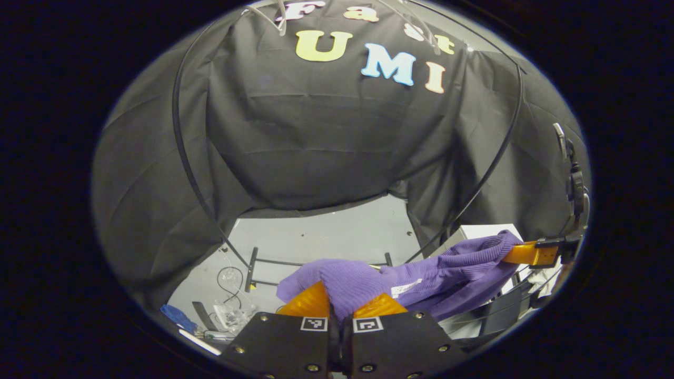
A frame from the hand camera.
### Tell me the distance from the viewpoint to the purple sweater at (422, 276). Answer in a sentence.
The purple sweater at (422, 276) sits 16.0 cm from the camera.

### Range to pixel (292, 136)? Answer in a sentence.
From where the picture was taken, pixel (292, 136) is about 97.0 cm away.

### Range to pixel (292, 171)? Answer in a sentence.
The camera sees pixel (292, 171) at a depth of 112.2 cm.

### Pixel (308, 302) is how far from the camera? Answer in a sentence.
Pixel (308, 302) lies at roughly 9.0 cm from the camera.

